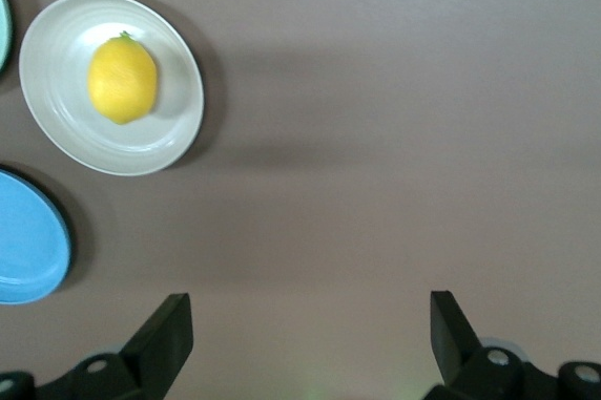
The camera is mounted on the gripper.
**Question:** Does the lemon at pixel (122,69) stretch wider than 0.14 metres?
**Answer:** No.

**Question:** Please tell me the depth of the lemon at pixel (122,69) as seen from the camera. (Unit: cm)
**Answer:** 38.8

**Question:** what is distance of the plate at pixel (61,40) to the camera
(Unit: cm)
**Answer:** 43.4

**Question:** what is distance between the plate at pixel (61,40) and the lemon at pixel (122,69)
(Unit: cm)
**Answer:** 11.0

